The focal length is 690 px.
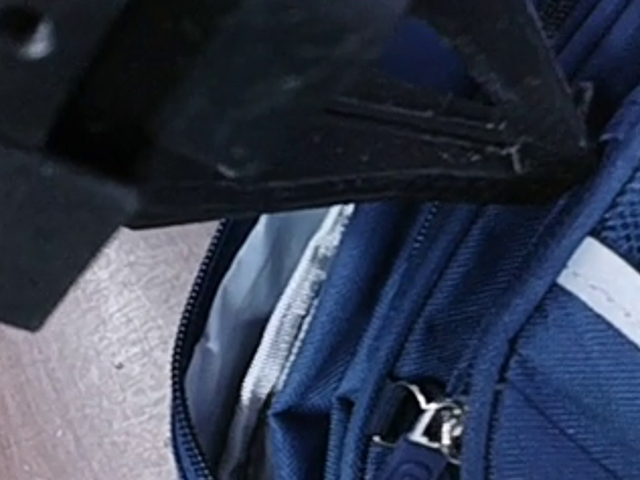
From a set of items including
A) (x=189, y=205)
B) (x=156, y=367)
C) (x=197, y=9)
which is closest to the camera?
(x=197, y=9)

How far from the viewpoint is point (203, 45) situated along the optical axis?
0.04m

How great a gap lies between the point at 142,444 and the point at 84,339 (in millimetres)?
34

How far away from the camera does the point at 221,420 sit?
14.5 cm

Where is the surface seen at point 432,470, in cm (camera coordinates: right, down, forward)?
(1.9, 4.0, 11.5)

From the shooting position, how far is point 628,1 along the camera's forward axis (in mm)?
125

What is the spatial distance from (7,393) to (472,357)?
147mm

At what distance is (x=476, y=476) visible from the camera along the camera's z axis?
4.13 inches

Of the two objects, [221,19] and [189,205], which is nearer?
[221,19]

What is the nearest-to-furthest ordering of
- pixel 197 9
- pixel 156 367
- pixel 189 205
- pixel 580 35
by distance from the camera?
pixel 197 9, pixel 189 205, pixel 580 35, pixel 156 367

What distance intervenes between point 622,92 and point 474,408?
0.236 ft

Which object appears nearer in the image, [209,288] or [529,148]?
[529,148]

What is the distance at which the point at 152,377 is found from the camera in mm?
183

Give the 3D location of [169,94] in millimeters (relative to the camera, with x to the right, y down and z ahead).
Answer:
(-10, -9, 43)

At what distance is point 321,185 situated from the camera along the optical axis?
100 millimetres

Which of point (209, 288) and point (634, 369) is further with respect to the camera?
point (209, 288)

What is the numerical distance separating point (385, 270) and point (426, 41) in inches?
1.73

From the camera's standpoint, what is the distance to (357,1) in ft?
0.13

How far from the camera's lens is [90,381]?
7.36 inches

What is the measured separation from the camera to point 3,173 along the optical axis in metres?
0.04

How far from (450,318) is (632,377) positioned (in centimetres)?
3.5

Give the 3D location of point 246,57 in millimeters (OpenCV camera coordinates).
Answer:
(-5, -11, 42)
